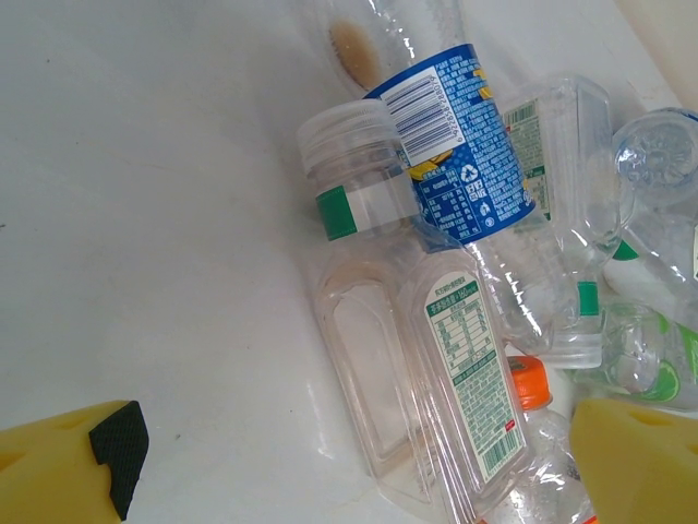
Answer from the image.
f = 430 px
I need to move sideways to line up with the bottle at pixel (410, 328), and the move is 0.019 m to the right.
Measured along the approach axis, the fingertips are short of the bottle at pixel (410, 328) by 0.055 m.
